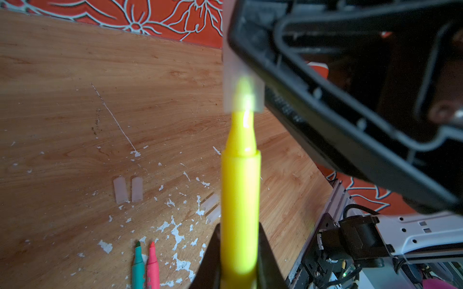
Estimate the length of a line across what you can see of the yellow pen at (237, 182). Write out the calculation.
True size ≈ 1.3 cm
Endpoints: (222, 182), (259, 183)
Apparent size = √((259 − 222)² + (183 − 182)²) = 37 px
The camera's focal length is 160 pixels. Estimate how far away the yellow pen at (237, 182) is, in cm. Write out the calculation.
Depth = focal length × true size / apparent size = 160 × 1.3 / 37 = 5.6 cm
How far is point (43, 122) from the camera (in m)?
0.259
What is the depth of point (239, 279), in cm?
6.1
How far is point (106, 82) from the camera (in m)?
0.354
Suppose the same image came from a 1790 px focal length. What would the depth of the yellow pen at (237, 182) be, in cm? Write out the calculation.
Depth = focal length × true size / apparent size = 1790 × 1.3 / 37 = 62.9 cm
